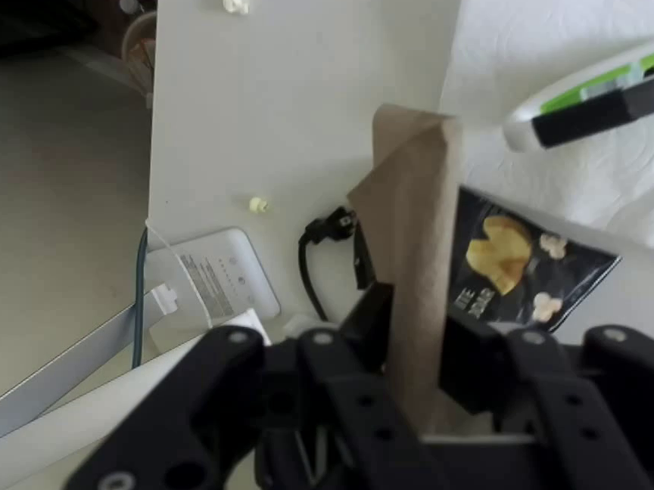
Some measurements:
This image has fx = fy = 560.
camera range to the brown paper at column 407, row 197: 0.148 m
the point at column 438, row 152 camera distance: 0.141 m
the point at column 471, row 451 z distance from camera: 0.094 m
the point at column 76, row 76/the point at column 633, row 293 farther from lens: the point at column 76, row 76
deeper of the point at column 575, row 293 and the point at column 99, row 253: the point at column 99, row 253
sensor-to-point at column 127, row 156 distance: 1.429 m
